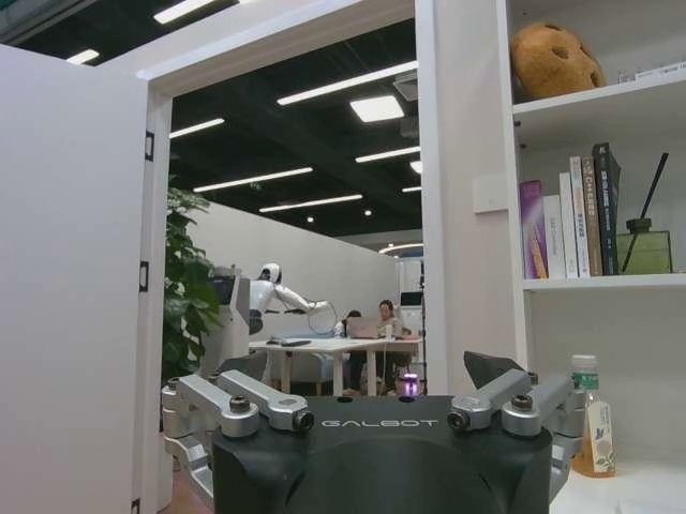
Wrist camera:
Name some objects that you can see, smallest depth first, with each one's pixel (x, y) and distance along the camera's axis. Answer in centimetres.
white shelf: [666, 281], 69.2 cm
book: [593, 229], 79.1 cm
book: [608, 170], 79.2 cm
book: [571, 268], 80.2 cm
book: [575, 162], 81.6 cm
white shelf: [612, 112], 82.1 cm
book: [552, 213], 83.2 cm
book: [531, 192], 85.4 cm
white door: [72, 137], 148.8 cm
green leafy plant: [191, 306], 250.6 cm
white table: [334, 347], 362.7 cm
ceiling light: [377, 75], 459.5 cm
ceiling light: [384, 107], 523.4 cm

